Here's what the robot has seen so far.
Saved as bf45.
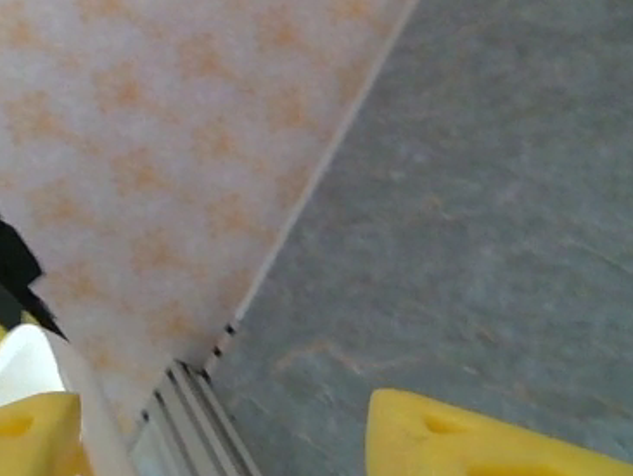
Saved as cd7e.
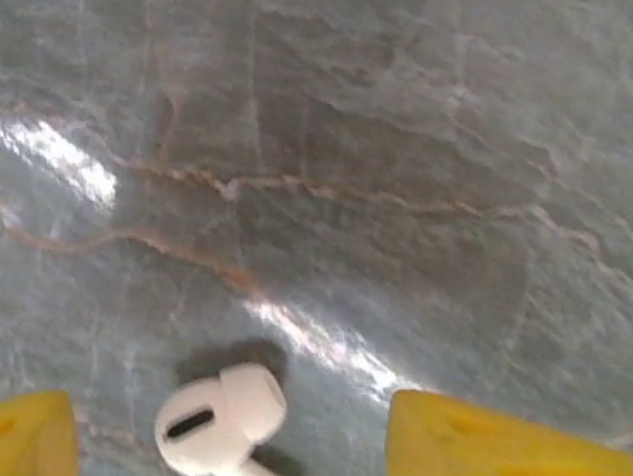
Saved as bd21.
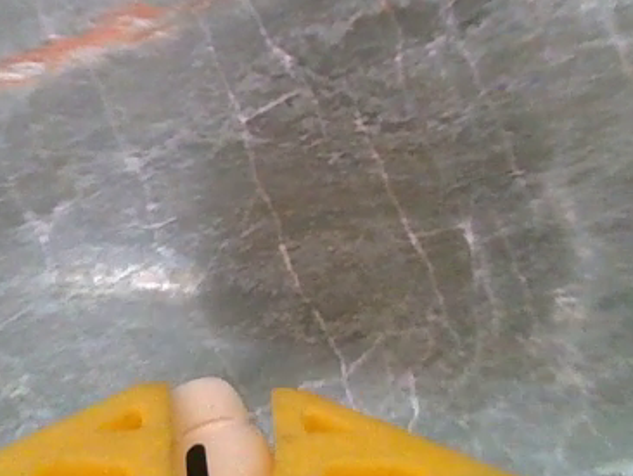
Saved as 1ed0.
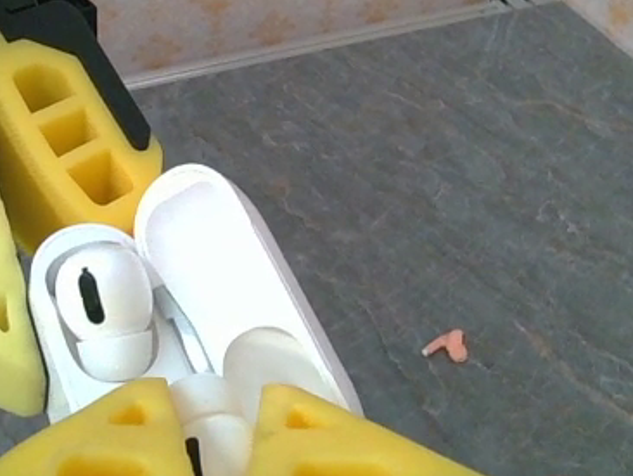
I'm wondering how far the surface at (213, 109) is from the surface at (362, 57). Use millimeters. 181mm.
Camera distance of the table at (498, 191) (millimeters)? 622mm.
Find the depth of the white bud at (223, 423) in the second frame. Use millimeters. 117mm.
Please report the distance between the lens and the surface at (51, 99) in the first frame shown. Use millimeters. 655mm.
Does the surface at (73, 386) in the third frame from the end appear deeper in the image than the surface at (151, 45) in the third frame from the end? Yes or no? Yes.
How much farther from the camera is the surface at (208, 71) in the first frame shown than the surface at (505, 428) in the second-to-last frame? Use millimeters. 610mm.
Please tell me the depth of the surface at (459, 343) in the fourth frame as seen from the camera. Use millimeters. 507mm.
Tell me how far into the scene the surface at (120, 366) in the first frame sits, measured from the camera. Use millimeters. 790mm.
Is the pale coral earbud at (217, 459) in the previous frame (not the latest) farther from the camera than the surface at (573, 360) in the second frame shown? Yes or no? No.
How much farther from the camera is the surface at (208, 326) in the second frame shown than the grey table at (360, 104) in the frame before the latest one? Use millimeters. 27mm.
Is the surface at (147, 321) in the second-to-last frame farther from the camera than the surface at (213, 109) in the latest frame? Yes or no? No.
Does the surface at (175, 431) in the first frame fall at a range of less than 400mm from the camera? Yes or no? No.
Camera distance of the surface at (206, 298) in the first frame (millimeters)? 813mm.
